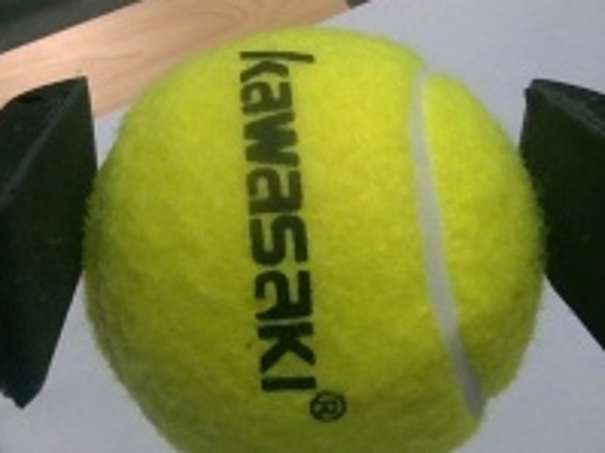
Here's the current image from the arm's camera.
> Compare the depth of point [396, 296] and point [183, 7]. Which is farther?
point [183, 7]
> Say the depth of point [162, 241]. In cm, please.
7
> Quick one: point [393, 384] nearer the lens than point [597, 442]?
yes
> What is the depth value of point [183, 266] in cm?
7
> I'm checking: point [199, 214] further than 5 cm from the camera?
yes
